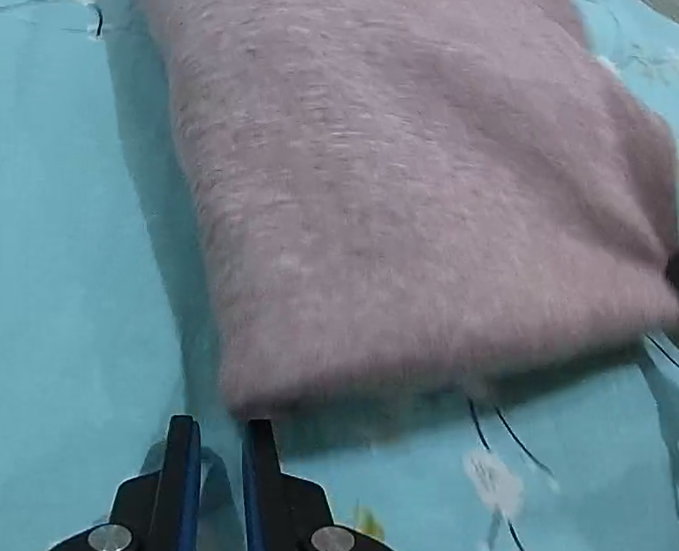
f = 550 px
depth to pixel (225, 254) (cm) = 13.6
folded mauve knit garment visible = Yes.
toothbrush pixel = Not in view.
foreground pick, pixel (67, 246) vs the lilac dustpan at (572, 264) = Not found.
